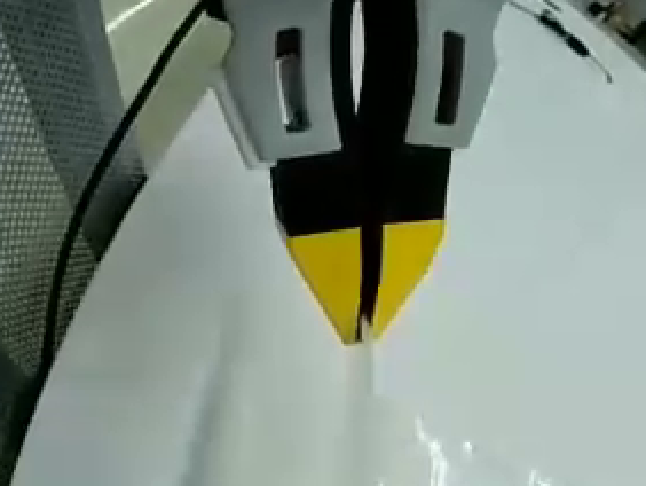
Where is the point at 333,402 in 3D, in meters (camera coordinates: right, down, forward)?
(0.004, 0.075, 0.220)

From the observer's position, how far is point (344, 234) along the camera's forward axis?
14.6 centimetres

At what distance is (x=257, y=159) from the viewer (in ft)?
0.429

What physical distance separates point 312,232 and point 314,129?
32mm

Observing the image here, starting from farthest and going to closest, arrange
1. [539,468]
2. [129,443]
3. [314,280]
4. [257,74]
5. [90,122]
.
[539,468] → [90,122] → [129,443] → [314,280] → [257,74]

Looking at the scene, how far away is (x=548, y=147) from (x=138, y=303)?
1.504 ft

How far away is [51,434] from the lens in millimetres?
160

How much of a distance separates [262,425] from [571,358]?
239 mm

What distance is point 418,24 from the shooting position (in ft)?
0.393

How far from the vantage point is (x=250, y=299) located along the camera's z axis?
0.234 metres

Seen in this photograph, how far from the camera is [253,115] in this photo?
0.124 metres

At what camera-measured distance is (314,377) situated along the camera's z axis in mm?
224

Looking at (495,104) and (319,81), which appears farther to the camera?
(495,104)

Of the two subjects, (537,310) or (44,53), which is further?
(537,310)

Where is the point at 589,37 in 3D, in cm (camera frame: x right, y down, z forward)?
(70.8, -60.6, 110.5)

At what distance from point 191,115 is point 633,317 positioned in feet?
1.371

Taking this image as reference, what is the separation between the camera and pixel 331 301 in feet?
0.509

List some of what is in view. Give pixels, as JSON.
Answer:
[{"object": "black cable", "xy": [69, 239]}]
